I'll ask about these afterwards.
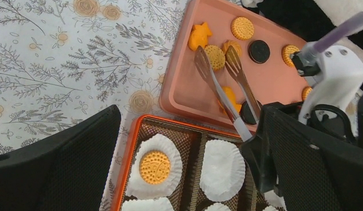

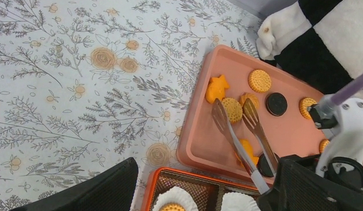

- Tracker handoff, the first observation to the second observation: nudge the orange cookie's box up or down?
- down
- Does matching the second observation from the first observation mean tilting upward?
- yes
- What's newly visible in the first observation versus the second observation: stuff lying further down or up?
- down
